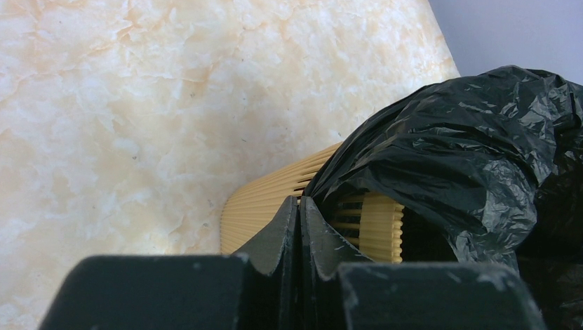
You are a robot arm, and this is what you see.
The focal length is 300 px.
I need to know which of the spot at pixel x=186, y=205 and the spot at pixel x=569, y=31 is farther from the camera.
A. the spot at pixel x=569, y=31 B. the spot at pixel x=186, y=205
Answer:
A
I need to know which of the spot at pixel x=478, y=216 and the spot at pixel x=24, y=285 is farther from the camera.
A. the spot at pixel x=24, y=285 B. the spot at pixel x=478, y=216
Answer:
A
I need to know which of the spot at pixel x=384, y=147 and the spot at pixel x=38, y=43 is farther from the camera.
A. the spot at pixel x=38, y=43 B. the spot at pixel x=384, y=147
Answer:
A
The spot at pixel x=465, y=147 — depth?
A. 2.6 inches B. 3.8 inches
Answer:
B
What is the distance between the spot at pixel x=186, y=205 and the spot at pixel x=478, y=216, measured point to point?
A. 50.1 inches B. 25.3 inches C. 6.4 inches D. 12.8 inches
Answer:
D
